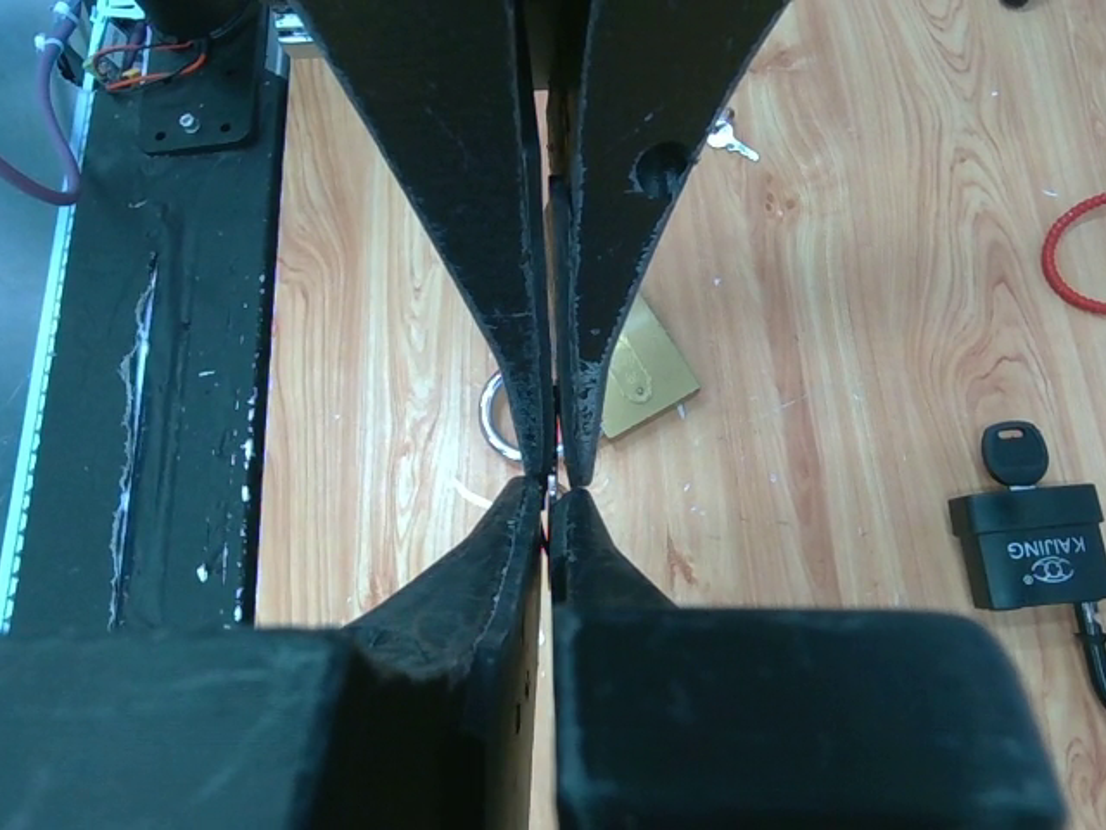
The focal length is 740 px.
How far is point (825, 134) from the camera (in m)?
0.397
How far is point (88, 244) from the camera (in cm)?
42.0
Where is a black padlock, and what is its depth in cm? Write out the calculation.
Pixel: (1027, 528)
Opposite edges: (1010, 422), (1041, 604)
Size in the image = √((1041 - 1010)² + (604 - 422)²) = 185 px
Actual size ≈ 7.9 cm
Distance = focal length · actual size / size in the image = 740 · 7.9 / 185 = 31.6 cm
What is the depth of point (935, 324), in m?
0.361
